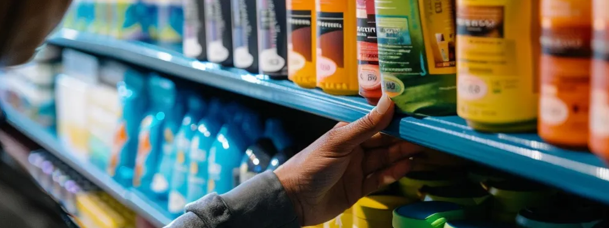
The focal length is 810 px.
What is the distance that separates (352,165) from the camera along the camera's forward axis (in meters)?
1.47

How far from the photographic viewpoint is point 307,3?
4.55ft

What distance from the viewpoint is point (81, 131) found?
115 inches

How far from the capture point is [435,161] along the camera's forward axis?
58.4 inches

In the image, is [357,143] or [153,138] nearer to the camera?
[357,143]

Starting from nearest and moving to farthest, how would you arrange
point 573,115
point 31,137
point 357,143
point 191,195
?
point 573,115, point 357,143, point 191,195, point 31,137

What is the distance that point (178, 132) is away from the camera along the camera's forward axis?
225 cm

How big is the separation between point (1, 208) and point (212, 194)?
30.9 inches

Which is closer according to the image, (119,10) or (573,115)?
(573,115)

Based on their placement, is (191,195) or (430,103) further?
(191,195)

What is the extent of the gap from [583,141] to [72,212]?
2544 millimetres

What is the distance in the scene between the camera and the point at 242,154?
1.91 meters

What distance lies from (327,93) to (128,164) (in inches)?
48.8

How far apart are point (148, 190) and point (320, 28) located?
116 cm

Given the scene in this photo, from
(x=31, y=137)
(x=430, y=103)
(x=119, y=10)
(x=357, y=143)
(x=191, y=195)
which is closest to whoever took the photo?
(x=430, y=103)

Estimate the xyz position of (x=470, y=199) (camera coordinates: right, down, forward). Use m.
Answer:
(0.26, 0.13, 1.27)

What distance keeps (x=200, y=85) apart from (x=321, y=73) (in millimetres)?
1285

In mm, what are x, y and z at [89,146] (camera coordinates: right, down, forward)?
(-732, 112, 2811)

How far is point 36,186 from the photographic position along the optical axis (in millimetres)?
862

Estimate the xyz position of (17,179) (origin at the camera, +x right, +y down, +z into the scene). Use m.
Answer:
(-0.29, 0.07, 0.82)

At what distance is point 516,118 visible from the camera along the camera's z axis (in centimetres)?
91

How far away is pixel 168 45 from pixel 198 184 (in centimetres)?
43

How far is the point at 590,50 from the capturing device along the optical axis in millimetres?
794
